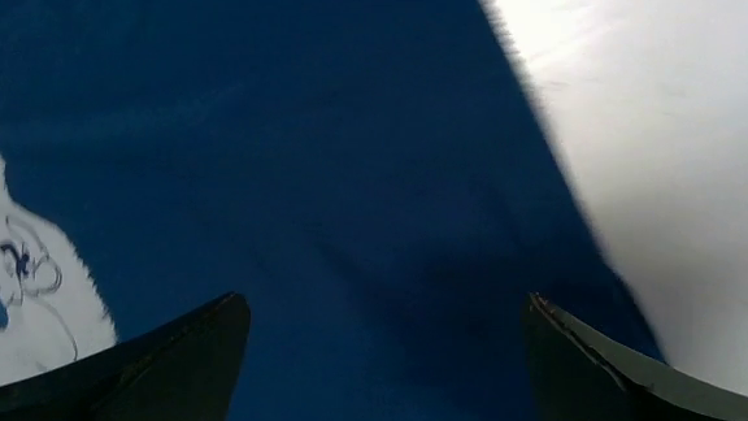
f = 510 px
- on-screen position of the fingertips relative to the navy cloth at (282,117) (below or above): below
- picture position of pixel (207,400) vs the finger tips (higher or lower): lower
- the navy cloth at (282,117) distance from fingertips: 12.1 centimeters
